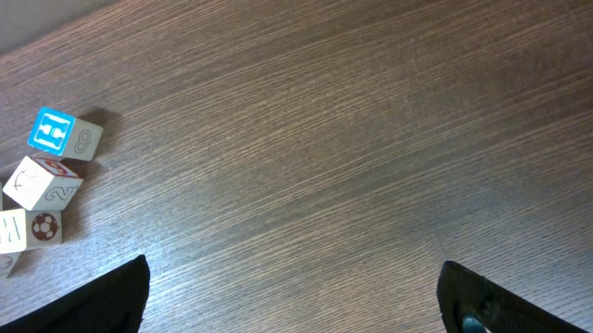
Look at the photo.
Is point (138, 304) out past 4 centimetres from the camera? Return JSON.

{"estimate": true}

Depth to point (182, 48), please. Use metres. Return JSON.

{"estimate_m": 0.249}

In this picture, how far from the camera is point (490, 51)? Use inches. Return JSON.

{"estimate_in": 9.0}

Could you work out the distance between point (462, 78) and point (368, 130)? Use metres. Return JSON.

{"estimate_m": 0.083}

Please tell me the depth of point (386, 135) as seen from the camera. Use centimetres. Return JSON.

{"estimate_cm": 22.7}

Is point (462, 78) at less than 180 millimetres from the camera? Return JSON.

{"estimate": false}

